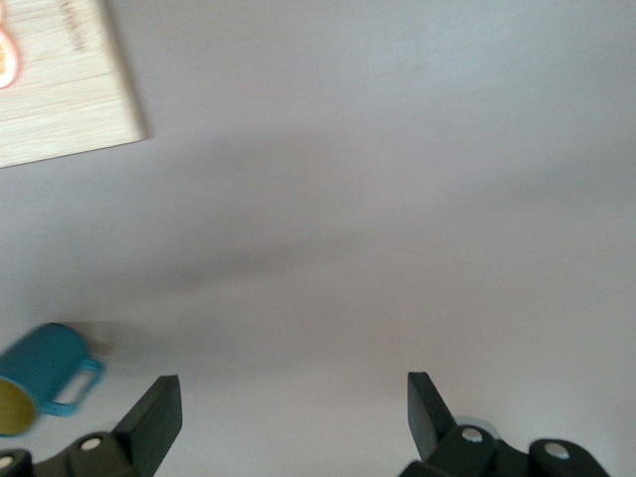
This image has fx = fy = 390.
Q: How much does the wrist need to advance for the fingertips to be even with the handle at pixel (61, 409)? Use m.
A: 0.23 m
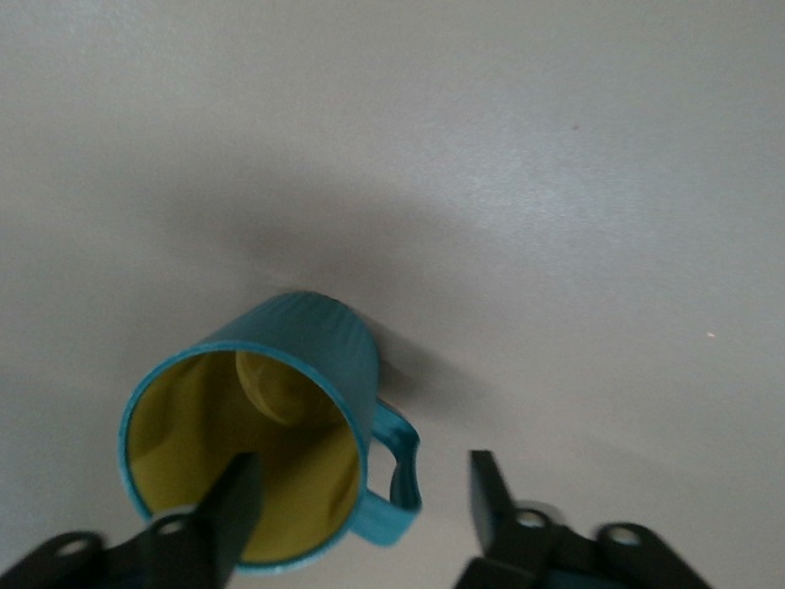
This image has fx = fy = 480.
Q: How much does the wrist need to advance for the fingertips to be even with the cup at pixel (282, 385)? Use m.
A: 0.07 m
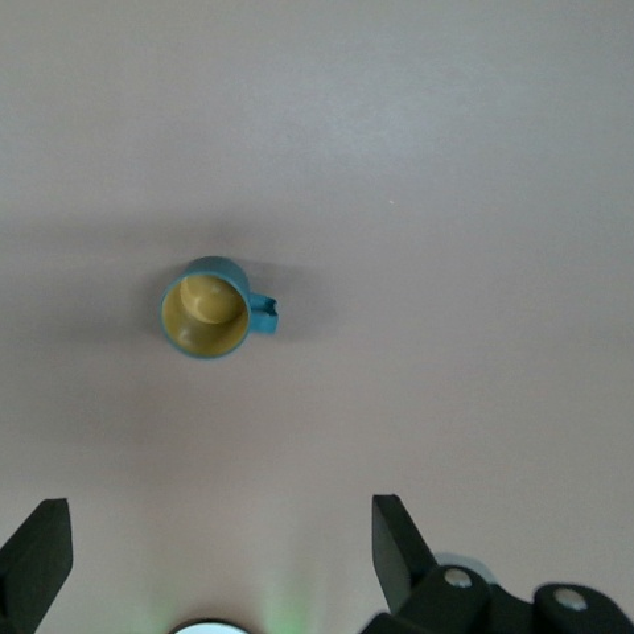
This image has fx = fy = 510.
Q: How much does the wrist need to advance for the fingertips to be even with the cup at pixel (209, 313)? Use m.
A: 0.39 m
